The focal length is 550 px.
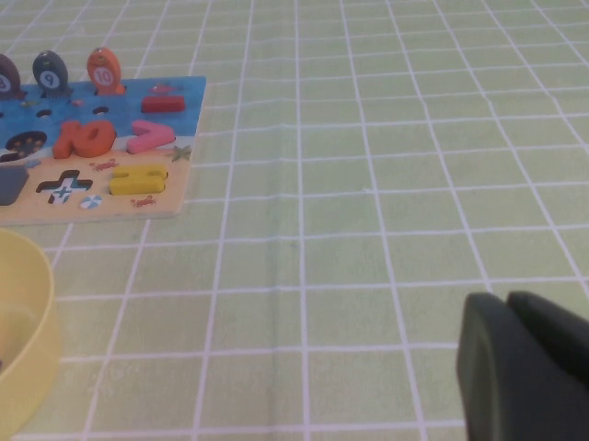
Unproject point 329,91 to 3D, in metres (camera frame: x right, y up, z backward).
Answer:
(0.035, 0.113, -0.463)

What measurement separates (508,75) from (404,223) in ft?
0.696

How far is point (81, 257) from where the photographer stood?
0.329 m

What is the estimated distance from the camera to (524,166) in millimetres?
373

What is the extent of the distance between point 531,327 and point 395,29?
503 mm

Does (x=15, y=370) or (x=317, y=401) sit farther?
(x=317, y=401)

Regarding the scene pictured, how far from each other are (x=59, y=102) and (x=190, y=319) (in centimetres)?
26.7

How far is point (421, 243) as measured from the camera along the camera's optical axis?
12.70 inches

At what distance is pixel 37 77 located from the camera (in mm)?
456

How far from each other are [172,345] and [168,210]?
0.104 metres

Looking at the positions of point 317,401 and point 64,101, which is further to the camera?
point 64,101

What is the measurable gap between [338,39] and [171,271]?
1.065ft

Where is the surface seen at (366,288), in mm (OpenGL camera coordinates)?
(43, -33, -299)

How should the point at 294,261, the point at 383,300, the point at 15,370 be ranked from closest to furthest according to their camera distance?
1. the point at 15,370
2. the point at 383,300
3. the point at 294,261

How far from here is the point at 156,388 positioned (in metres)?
0.259

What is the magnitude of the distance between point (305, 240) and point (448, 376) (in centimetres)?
11.4

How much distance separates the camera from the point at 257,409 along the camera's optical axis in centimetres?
24.8

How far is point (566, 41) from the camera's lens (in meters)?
0.508

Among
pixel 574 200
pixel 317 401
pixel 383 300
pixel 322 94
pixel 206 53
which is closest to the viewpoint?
pixel 317 401

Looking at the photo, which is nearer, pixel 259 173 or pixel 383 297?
pixel 383 297

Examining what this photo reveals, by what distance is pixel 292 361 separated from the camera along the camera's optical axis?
0.266m

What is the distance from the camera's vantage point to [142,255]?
32.6cm

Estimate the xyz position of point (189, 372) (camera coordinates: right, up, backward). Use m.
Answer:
(-0.046, -0.069, -0.265)
